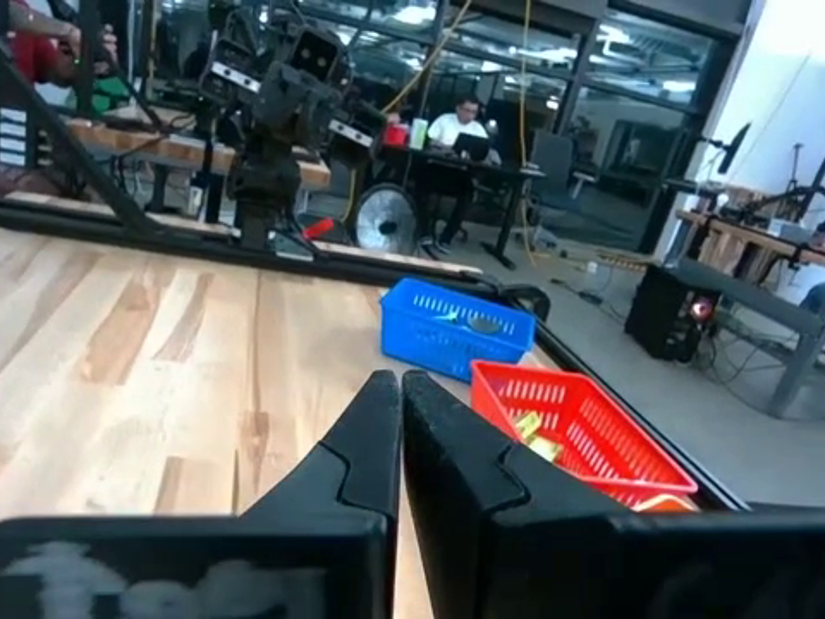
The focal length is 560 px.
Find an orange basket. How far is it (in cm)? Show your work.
Location: (614, 458)
Endpoints: (473, 361), (690, 494)
Size in the image = sqrt((690 - 473)**2 + (494 - 361)**2) = 255 px
Physical size ~ 18.2 cm
Depth = focal length * physical size / size in the image = 560 * 18.2 / 255 = 40.0 cm
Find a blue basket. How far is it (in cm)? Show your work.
Location: (432, 337)
Endpoints: (382, 313), (520, 354)
Size in the image = sqrt((520 - 382)**2 + (354 - 313)**2) = 144 px
Physical size ~ 13.8 cm
Depth = focal length * physical size / size in the image = 560 * 13.8 / 144 = 53.7 cm
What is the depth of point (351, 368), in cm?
53.5
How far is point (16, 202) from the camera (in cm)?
71.8
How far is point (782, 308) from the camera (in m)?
2.981
